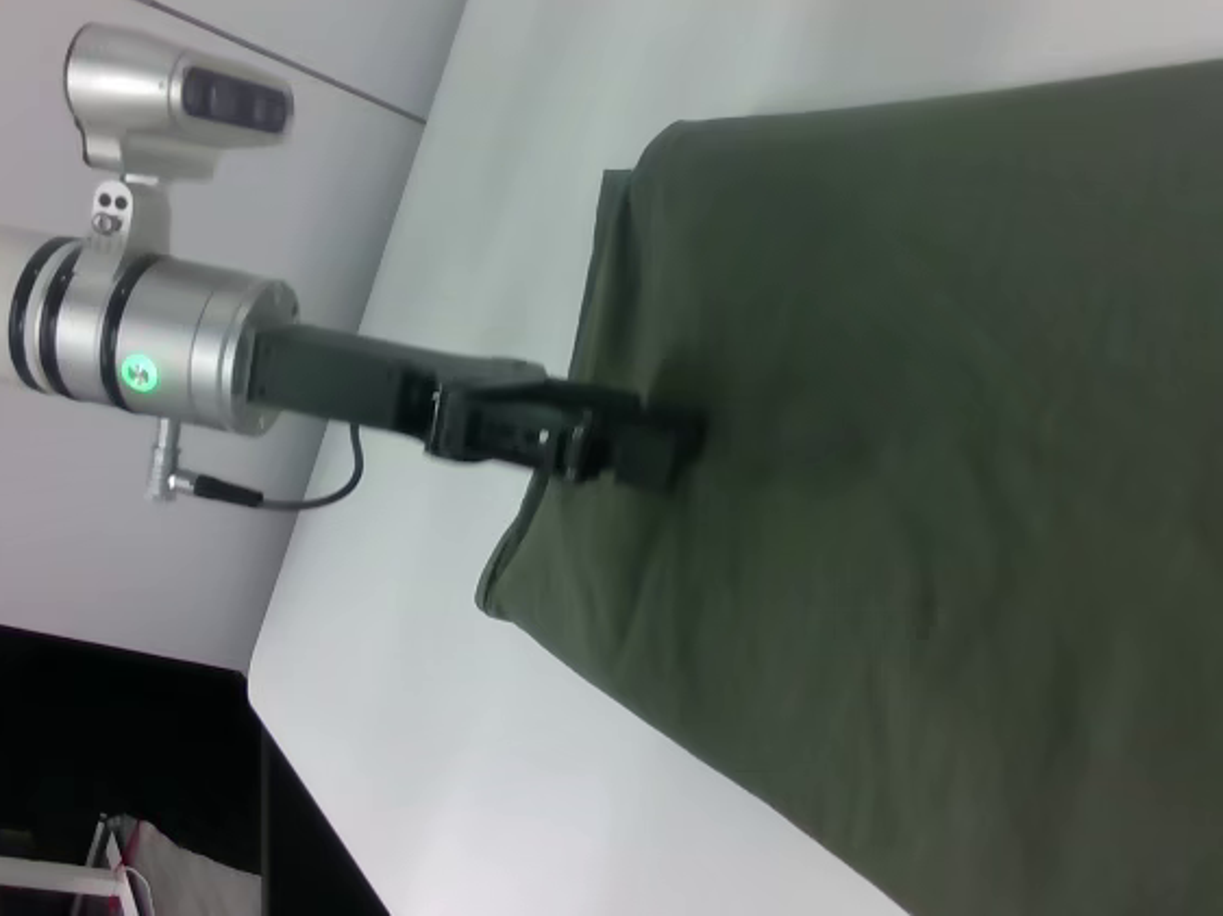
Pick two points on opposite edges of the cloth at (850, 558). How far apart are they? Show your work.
Real size ≈ 24.7 cm
Edge pixels: (850, 112), (850, 862)
Size in the image = 862 - 112 = 750 px
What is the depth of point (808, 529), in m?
0.419
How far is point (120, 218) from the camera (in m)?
0.446
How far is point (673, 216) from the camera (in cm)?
53.6
